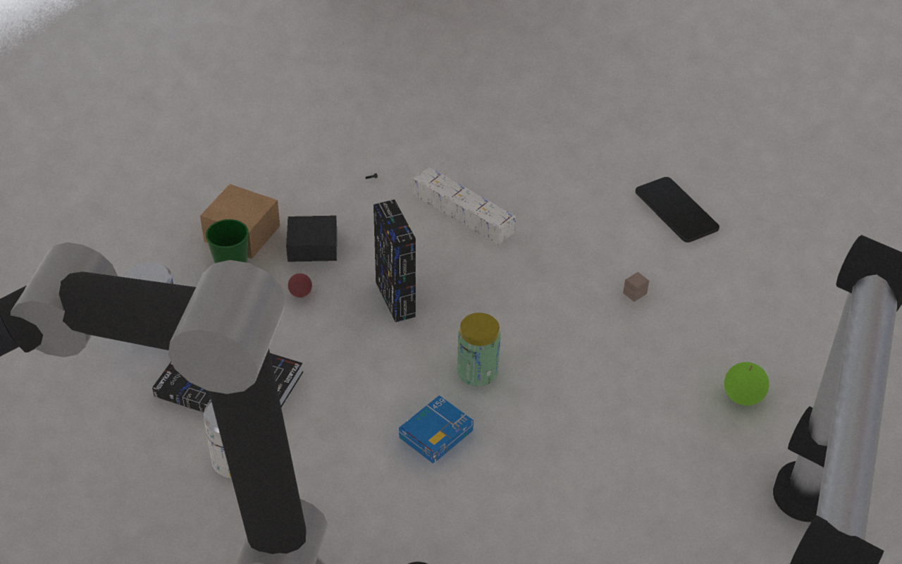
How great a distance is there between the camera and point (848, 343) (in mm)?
1452

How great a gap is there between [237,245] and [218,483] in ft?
1.39

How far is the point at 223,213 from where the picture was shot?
218.1 centimetres

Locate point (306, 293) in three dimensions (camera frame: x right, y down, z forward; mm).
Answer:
(-236, 19, 2110)

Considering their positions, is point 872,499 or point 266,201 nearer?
point 872,499

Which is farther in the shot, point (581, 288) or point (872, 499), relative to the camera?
point (581, 288)

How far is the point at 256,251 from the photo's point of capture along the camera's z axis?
2.20 metres

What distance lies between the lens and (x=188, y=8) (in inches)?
107.57

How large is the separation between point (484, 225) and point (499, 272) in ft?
0.31

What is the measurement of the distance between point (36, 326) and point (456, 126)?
43.45 inches

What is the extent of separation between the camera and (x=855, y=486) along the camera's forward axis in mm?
1344

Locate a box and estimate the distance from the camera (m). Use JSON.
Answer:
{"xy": [394, 260], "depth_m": 1.994}

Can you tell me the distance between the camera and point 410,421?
191.2 centimetres

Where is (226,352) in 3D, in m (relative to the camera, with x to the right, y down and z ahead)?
(-0.227, 0.071, 1.308)

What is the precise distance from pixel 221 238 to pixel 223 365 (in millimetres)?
857

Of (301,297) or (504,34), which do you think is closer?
(301,297)

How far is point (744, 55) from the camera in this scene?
8.689 feet

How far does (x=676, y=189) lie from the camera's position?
7.642 feet
